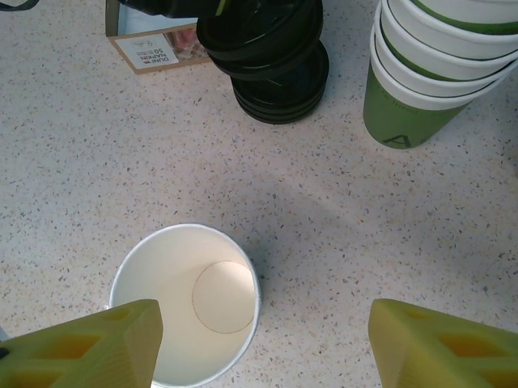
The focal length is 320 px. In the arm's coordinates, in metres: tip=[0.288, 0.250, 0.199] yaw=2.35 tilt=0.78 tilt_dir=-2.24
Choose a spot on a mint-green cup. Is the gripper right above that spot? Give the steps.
Mint-green cup: at (401, 117)
Spot straight below the gripper: (290, 304)
Error right in the image ≈ 0.087 m
Error up in the image ≈ 0.126 m
Image right, in the arm's axes = (cos(yaw), sin(yaw)) = (cos(2.35), sin(2.35)) = (-0.703, 0.711)
Image up, in the arm's axes = (-sin(yaw), cos(yaw)) = (-0.711, -0.703)
Move = error right × image right + error up × image up = 0.087 × (-0.703, 0.711) + 0.126 × (-0.711, -0.703) = (-0.151, -0.027) m
Target = tip + move = (0.288, 0.250) + (-0.151, -0.027) = (0.137, 0.223) m
Distance to move = √((-0.151)² + (-0.027)²) = 0.153 m
Lined up (within 0.02 m)? 0.153 ≥ 0.02, so no
